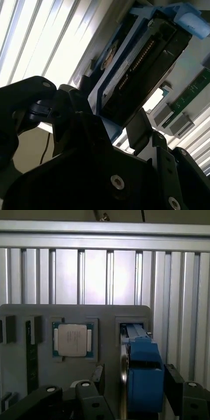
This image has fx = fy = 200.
camera range to the bench at (x=208, y=316): 26 centimeters.
the plain grey tray at (x=109, y=316) to the bench at (x=208, y=316) straight line: 14 centimeters.
the plain grey tray at (x=109, y=316) distance from viewpoint: 26 centimeters.
